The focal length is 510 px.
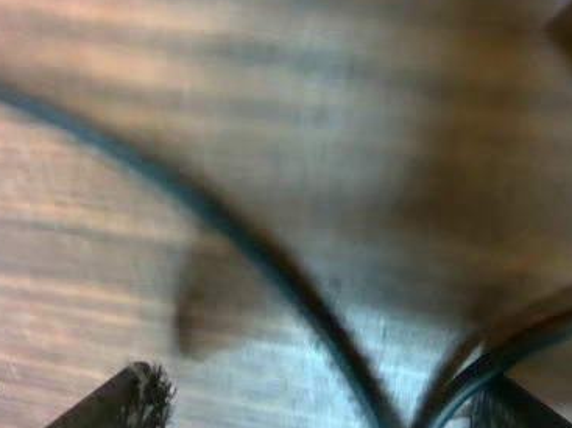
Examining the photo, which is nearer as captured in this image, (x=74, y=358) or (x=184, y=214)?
(x=184, y=214)

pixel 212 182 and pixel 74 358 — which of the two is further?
pixel 74 358

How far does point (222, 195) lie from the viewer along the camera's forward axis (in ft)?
0.30

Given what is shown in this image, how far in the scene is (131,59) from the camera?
88 millimetres

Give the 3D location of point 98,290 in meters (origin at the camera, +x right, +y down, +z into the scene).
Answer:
(-0.038, 0.016, 0.108)

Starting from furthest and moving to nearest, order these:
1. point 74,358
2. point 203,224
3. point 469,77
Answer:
1. point 74,358
2. point 203,224
3. point 469,77

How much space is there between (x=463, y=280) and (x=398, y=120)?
31 millimetres

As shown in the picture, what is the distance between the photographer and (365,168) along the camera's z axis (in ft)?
0.28

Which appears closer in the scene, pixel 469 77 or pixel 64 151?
pixel 469 77

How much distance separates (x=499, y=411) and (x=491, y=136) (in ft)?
0.15

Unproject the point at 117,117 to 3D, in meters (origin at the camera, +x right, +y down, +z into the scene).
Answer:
(-0.030, -0.017, 0.093)

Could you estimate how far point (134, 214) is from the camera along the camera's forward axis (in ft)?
0.33

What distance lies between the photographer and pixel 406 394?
0.10m

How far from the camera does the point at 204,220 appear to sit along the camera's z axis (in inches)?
3.77

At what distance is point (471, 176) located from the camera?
80 millimetres

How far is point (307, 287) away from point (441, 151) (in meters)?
0.04

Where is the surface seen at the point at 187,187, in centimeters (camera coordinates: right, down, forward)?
(-1.8, -0.5, 9.4)

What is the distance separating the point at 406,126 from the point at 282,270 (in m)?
0.04

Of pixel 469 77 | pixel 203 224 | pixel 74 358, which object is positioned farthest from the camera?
pixel 74 358

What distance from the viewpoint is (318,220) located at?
0.295 feet

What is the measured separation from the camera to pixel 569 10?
0.07m

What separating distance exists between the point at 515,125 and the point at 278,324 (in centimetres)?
5.7

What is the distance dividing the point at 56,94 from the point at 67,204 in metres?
0.02
